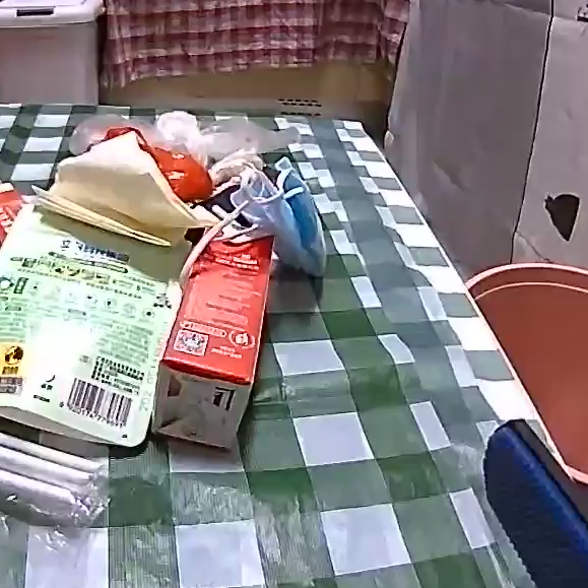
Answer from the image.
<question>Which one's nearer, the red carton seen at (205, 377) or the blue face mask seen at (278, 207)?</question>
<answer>the red carton</answer>
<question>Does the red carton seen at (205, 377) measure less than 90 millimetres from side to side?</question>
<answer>yep</answer>
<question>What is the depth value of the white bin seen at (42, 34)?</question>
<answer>around 976 millimetres</answer>
